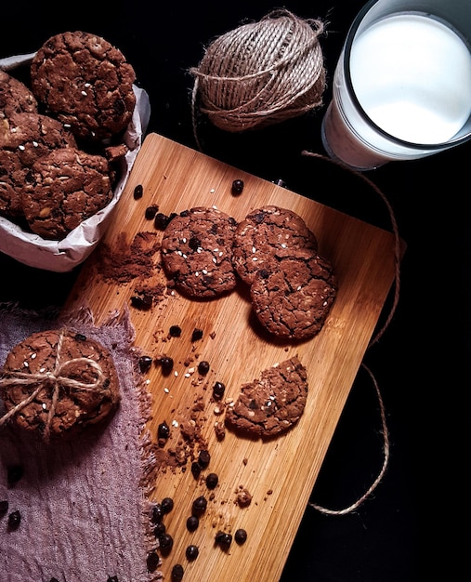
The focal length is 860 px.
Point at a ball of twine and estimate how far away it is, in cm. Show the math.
Position in the image: (261, 72)
Opposite edges: (193, 110), (323, 29)
Size in pixels = √((323 − 193)² + (110 − 29)²) = 153 px
Physical size ≈ 9.6 cm
Distance = focal length × physical size / size in pixels = 860 × 9.6 / 153 = 54.0 cm
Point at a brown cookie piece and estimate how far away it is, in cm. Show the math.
Position in the image: (85, 84)
Opposite edges: (46, 41), (124, 129)
Size in pixels = √((124 − 46)² + (129 − 41)²) = 118 px
Physical size ≈ 6.9 cm
Distance = focal length × physical size / size in pixels = 860 × 6.9 / 118 = 50.3 cm
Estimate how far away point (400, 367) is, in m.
0.61
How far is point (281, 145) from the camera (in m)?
0.60
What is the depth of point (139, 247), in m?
0.56
